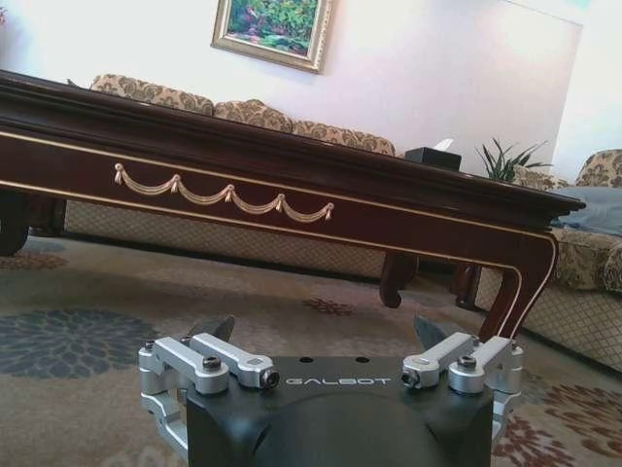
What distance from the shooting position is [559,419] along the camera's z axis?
0.850m

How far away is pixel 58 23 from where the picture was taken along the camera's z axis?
2502 millimetres

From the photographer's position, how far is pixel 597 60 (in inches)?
119.90

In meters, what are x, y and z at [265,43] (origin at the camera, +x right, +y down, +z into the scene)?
(-0.292, -1.397, 2.753)

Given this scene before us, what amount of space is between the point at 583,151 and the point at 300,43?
7.823 ft

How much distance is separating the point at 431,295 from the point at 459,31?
2.224 metres

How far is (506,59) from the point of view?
3.123 metres

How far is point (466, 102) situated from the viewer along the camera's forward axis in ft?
10.147

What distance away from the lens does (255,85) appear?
2783 millimetres

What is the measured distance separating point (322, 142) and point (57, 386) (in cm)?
65.3

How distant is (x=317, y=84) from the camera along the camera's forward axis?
2861mm

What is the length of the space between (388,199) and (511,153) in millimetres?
2905

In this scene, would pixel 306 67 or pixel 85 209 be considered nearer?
pixel 85 209

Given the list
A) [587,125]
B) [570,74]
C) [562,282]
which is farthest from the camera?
[570,74]

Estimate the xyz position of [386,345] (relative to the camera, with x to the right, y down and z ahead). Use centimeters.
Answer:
(24.2, 33.1, 114.5)

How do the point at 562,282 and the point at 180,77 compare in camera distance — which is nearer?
the point at 562,282

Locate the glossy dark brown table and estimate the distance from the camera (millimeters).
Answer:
(292,176), 816 millimeters

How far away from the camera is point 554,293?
1410 mm
